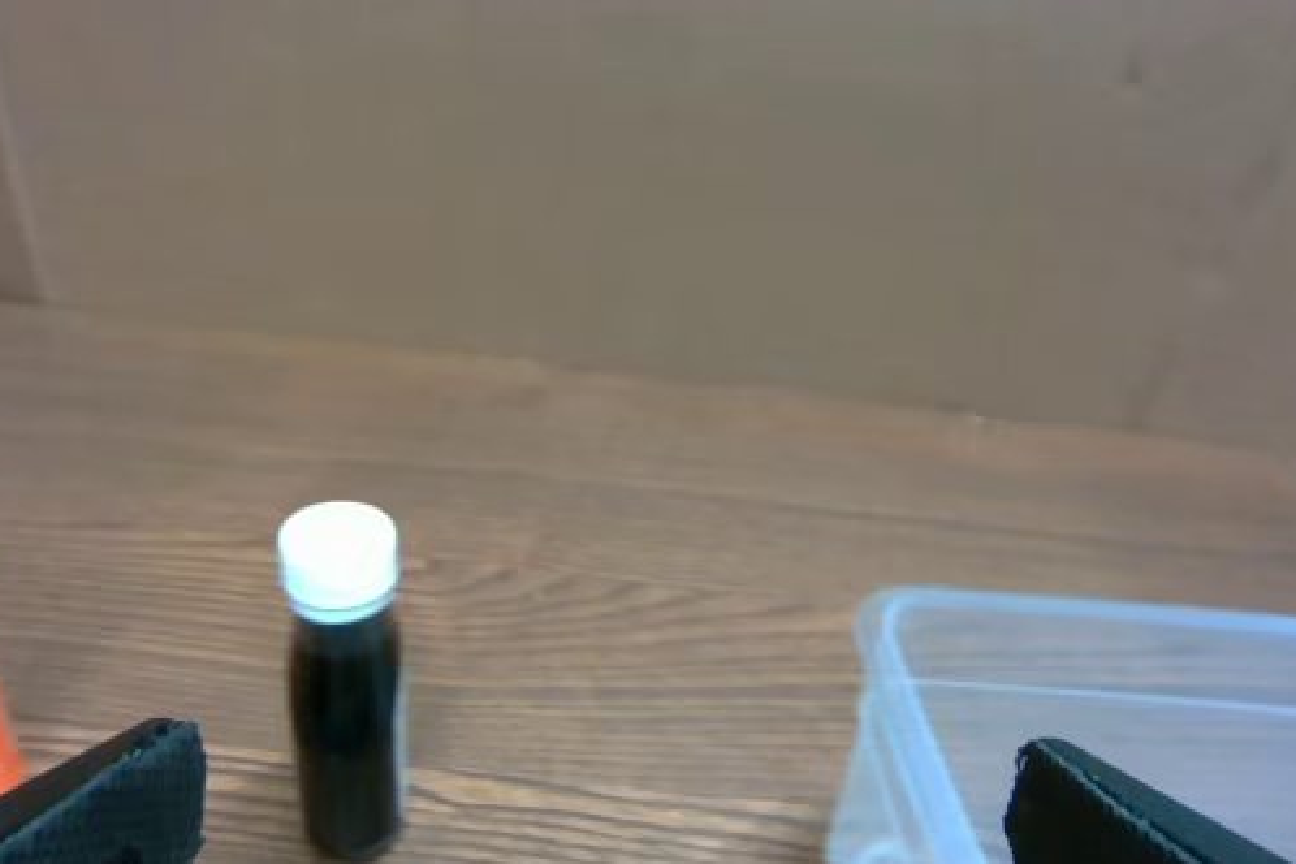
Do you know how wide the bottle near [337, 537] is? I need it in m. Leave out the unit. 0.030
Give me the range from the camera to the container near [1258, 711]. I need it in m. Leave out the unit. 0.267
